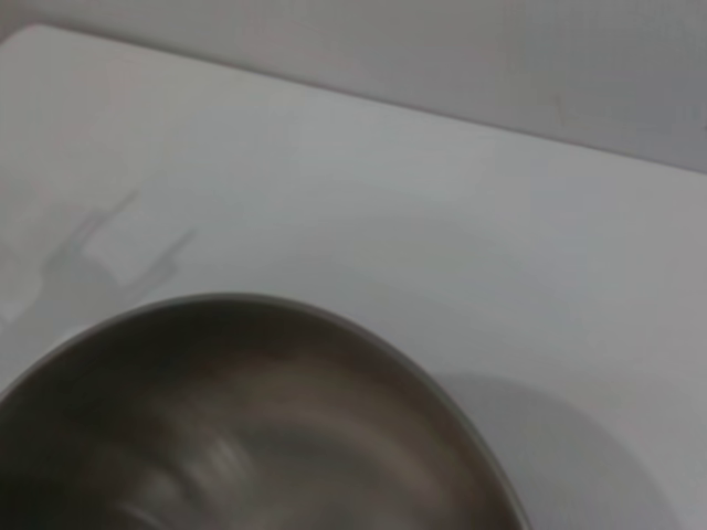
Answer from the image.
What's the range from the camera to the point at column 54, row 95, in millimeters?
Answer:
572
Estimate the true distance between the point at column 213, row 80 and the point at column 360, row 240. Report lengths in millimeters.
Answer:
214
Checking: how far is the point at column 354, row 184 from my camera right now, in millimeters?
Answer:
444
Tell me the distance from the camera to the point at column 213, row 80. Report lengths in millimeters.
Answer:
537
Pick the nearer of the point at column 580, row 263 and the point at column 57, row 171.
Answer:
point at column 580, row 263
